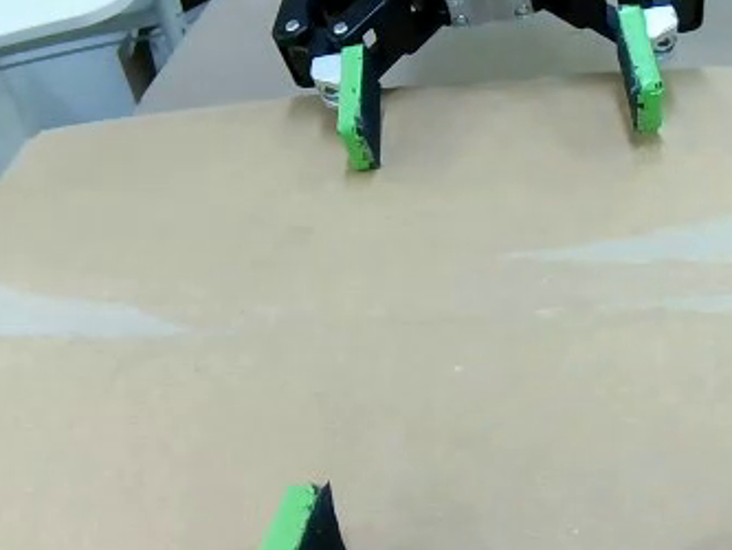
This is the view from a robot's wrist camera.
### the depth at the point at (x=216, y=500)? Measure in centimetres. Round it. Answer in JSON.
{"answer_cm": 16}

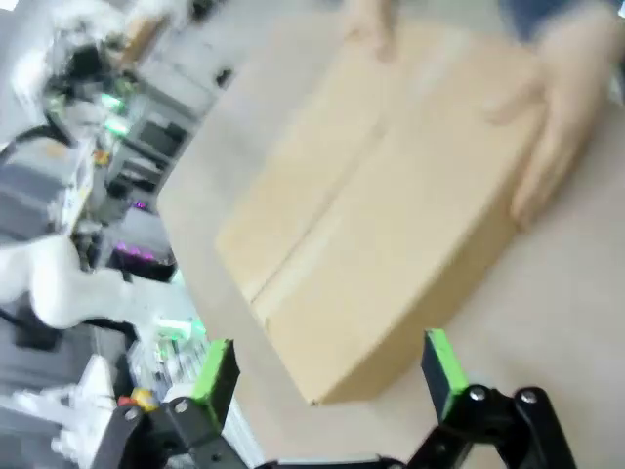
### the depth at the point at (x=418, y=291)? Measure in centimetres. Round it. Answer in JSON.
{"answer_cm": 25}

